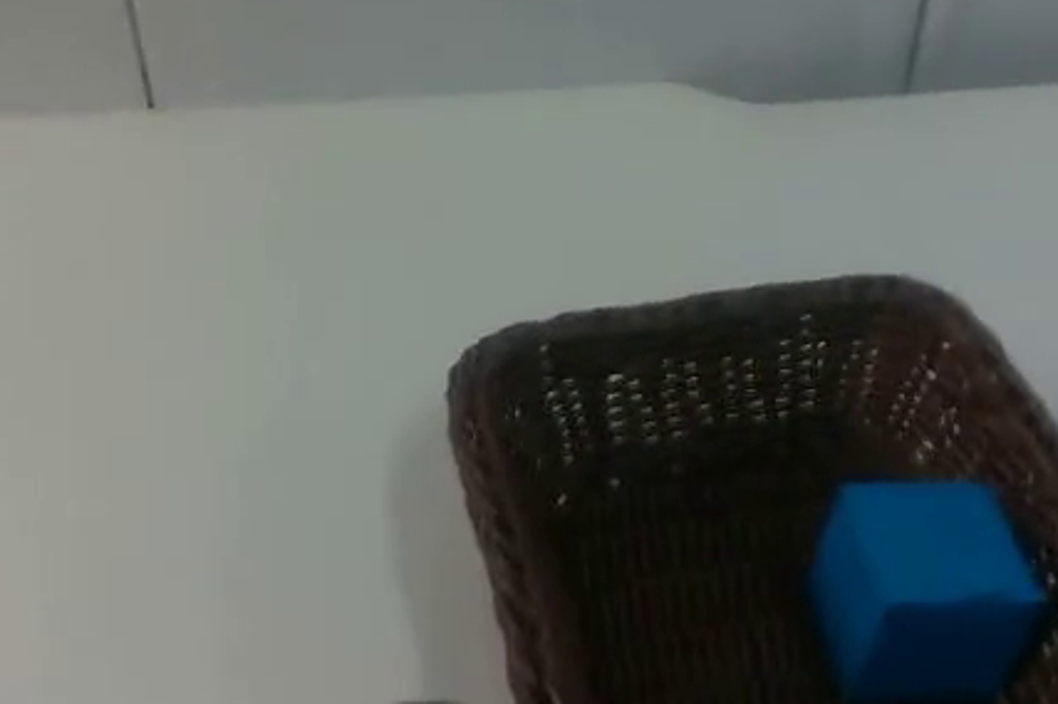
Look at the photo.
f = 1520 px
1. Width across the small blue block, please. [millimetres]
74 millimeters
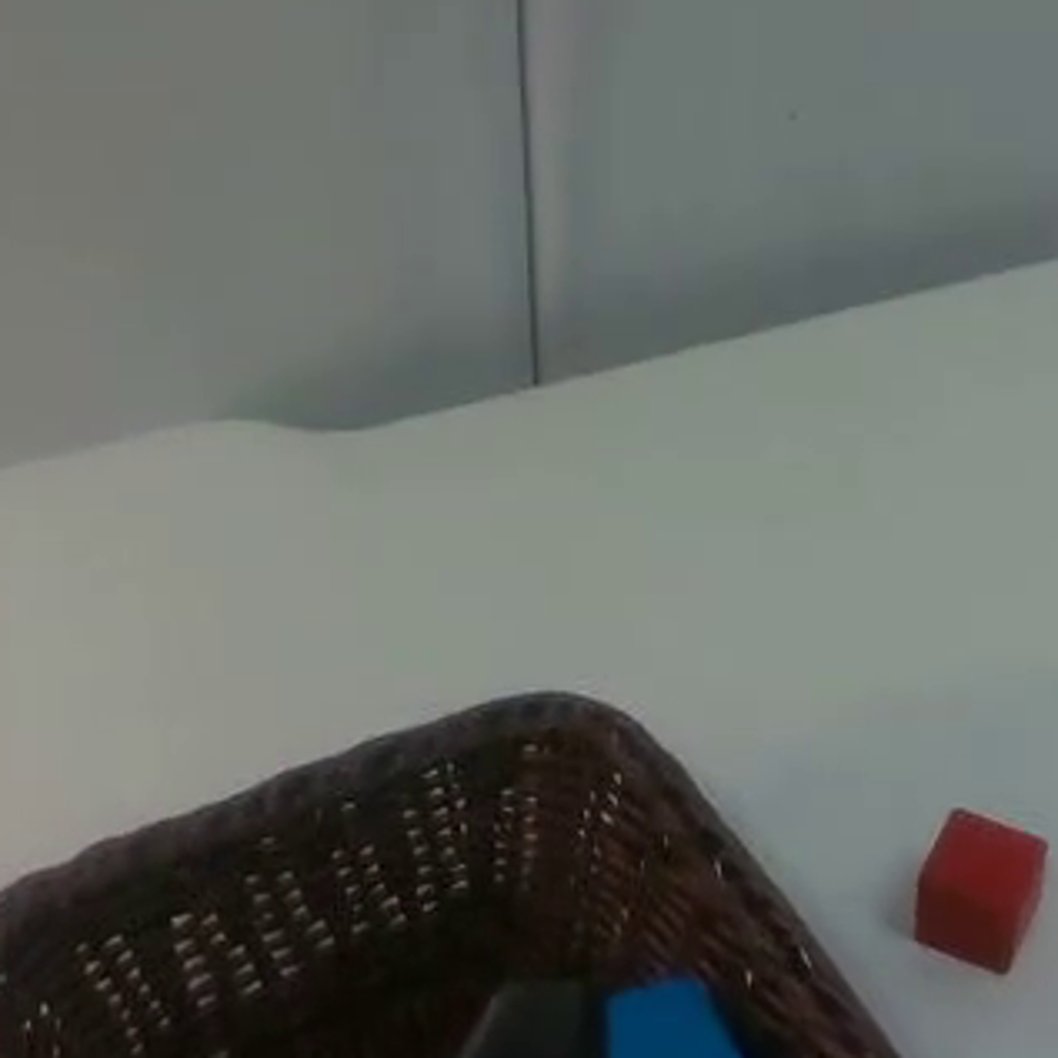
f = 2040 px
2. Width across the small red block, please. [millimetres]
31 millimeters
